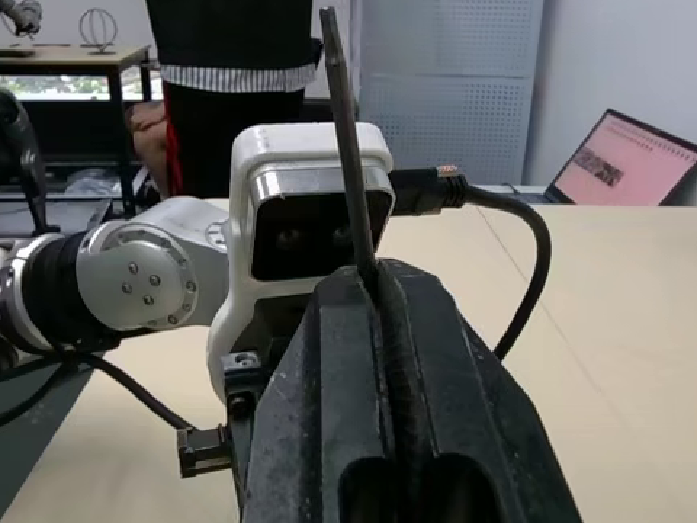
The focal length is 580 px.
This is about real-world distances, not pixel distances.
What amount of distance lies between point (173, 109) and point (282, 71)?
0.229 m

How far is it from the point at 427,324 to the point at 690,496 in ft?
1.266

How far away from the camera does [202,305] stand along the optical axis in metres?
0.281

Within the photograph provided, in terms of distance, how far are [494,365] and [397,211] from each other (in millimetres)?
118

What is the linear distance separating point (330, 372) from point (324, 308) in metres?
0.012

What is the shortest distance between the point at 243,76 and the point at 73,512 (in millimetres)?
872

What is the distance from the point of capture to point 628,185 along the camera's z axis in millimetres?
1169

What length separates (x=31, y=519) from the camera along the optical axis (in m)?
0.312

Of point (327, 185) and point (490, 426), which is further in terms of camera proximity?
point (327, 185)

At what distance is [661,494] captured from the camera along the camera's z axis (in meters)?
0.372

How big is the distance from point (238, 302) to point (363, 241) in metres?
0.093

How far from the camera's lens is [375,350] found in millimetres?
73

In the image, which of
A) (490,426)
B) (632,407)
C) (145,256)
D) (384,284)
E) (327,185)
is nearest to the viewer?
(490,426)

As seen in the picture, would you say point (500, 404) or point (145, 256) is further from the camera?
point (145, 256)

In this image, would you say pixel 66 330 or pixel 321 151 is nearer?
pixel 321 151

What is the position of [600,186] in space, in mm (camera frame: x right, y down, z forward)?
(543, -162, 1248)

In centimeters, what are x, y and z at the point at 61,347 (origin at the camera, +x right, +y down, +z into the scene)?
(-16.3, 4.9, 31.4)

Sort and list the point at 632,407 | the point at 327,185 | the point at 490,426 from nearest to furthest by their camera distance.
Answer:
the point at 490,426, the point at 327,185, the point at 632,407

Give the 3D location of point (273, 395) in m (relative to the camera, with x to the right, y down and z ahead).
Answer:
(-0.009, 0.016, 0.067)

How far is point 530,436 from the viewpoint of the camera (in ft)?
0.213

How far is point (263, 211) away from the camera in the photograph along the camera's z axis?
0.152m

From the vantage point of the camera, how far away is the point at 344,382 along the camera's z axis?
66 millimetres

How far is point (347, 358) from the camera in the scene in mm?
69
